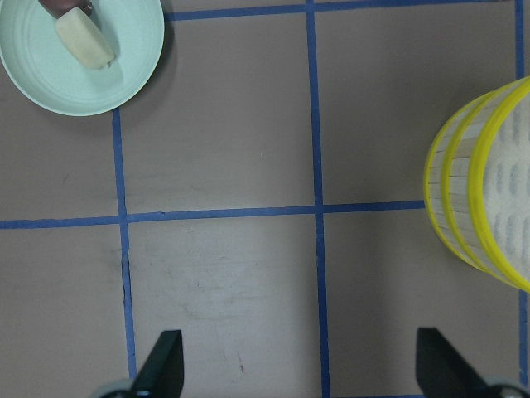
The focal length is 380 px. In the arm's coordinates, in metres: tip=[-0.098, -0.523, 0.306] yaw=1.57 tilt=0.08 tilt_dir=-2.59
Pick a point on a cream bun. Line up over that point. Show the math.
Cream bun: pixel (85, 42)
Going straight down, the gripper lands at: (289, 238)
Error right in the picture ~ -0.222 m
Error up in the picture ~ 0.224 m
Picture right, in the arm's axes = (cos(yaw), sin(yaw)) = (cos(1.57), sin(1.57)) = (0.001, 1.000)
Picture up, in the arm's axes = (-sin(yaw), cos(yaw)) = (-1.000, 0.001)
Move = error right * picture right + error up * picture up = -0.222 * (0.001, 1.000) + 0.224 * (-1.000, 0.001) = (-0.224, -0.222) m
Goal = tip + move = (-0.098, -0.523) + (-0.224, -0.222) = (-0.322, -0.745) m
Distance to move = sqrt((-0.224)**2 + (-0.222)**2) = 0.315 m
Already lined up (within 0.02 m)? 0.315 >= 0.02, so no
